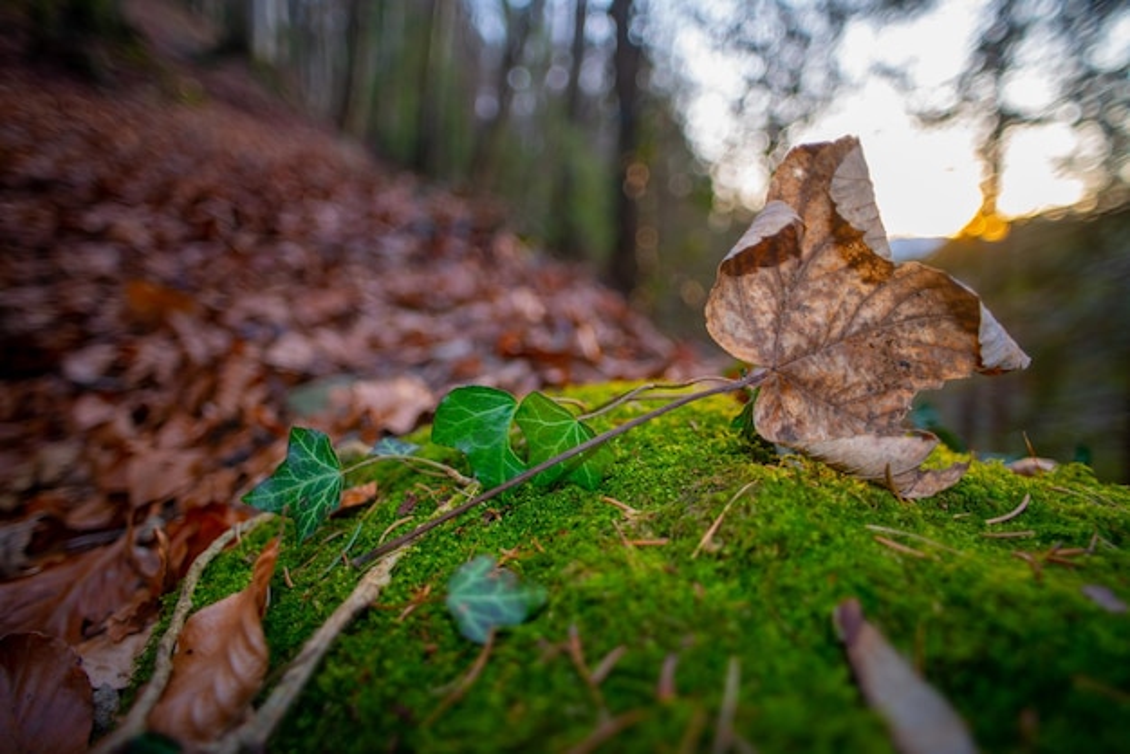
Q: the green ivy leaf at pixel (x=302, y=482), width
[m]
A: Around 0.028m
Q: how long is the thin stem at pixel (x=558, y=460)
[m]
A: Around 0.133m
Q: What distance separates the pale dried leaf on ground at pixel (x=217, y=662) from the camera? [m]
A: Around 0.148m
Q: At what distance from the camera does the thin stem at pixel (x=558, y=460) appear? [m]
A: Around 0.176m
